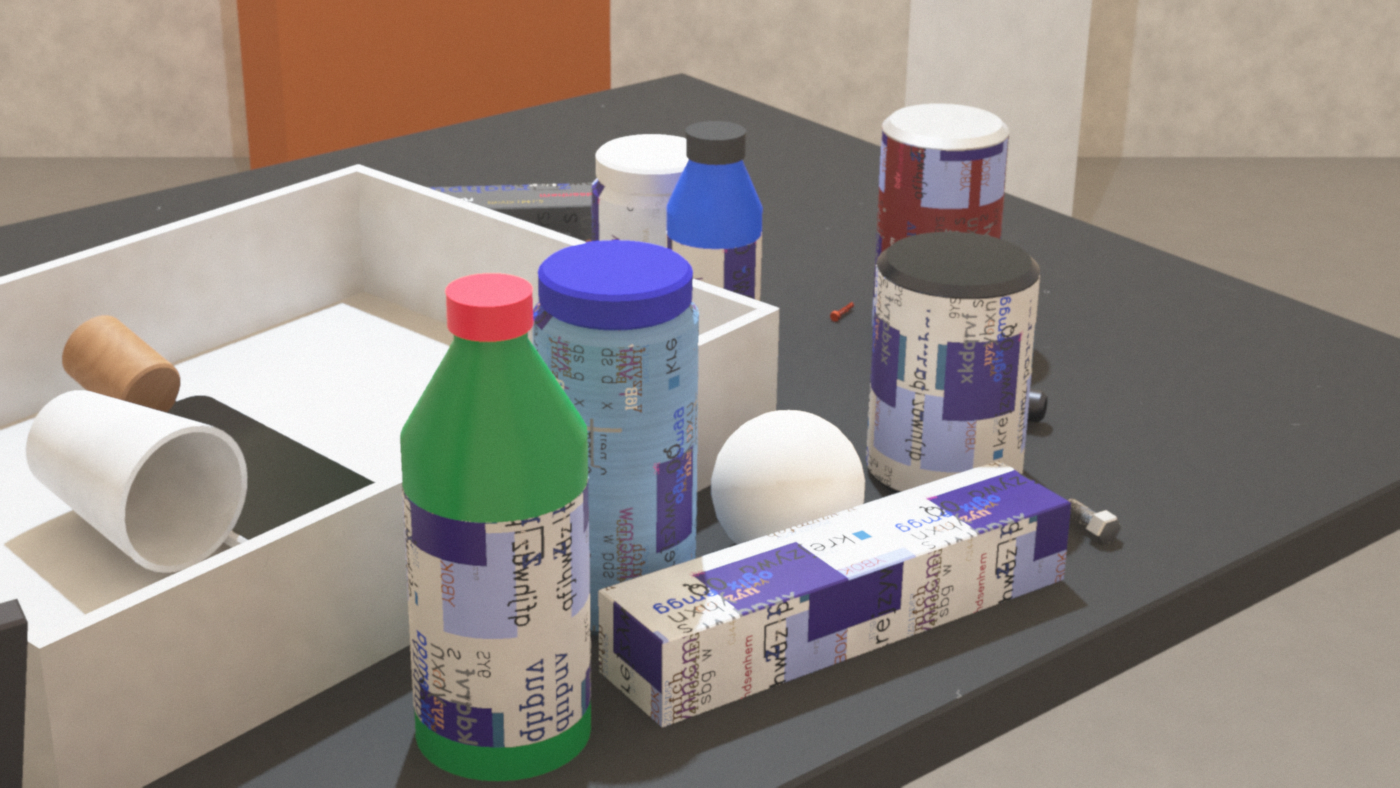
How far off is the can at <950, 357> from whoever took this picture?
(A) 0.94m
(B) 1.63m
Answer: A
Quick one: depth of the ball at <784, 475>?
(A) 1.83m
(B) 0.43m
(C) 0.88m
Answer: C
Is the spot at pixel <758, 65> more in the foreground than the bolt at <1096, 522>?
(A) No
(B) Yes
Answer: A
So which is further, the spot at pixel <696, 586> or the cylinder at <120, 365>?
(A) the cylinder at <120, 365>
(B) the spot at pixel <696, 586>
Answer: A
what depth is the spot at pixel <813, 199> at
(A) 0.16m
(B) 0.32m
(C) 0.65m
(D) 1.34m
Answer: D
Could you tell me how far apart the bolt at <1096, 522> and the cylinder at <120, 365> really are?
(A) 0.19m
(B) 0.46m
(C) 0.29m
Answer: B
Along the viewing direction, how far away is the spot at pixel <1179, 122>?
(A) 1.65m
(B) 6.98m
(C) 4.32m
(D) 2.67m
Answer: C
